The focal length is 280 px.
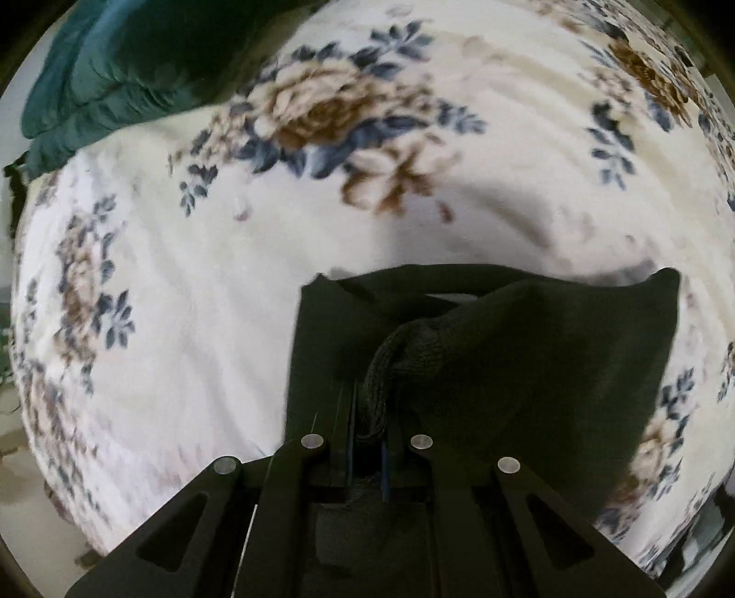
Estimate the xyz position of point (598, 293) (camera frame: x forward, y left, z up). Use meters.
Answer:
(0.105, -0.111, 0.007)

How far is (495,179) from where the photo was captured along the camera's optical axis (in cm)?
12.1

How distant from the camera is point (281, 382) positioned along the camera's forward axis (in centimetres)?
13.4

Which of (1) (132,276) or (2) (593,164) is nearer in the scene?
(2) (593,164)

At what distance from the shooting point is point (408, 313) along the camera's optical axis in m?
0.125

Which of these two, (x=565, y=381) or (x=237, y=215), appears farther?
(x=237, y=215)

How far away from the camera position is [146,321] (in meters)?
0.149

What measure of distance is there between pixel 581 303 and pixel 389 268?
0.310 feet

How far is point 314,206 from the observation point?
0.439 ft

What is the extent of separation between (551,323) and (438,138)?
107 millimetres

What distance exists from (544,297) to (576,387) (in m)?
0.046

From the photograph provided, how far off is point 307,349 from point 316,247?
4.9 centimetres

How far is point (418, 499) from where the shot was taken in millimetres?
62

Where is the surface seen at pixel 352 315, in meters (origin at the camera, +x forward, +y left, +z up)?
(0.124, 0.008, -0.003)

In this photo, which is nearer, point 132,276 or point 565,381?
point 565,381

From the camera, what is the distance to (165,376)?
0.145 metres

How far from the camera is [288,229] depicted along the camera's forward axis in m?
0.135

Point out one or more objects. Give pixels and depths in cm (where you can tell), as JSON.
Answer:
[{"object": "teal quilt", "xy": [115, 69]}, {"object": "cover", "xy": [321, 207], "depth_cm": 13.3}]
